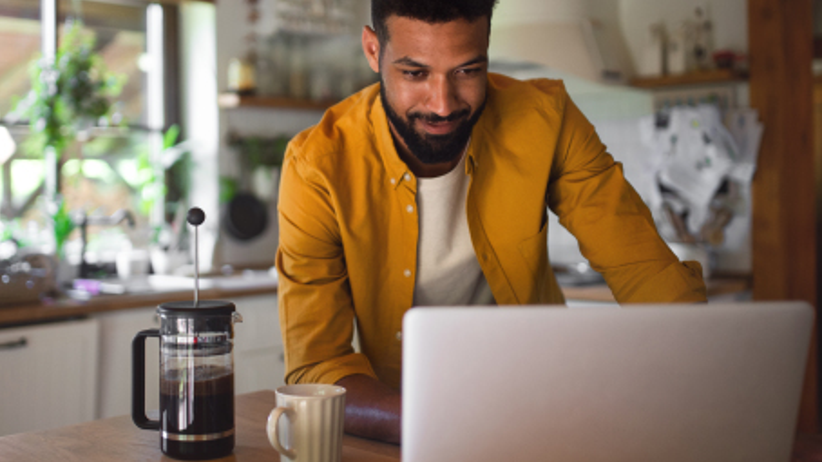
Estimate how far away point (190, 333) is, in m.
1.145
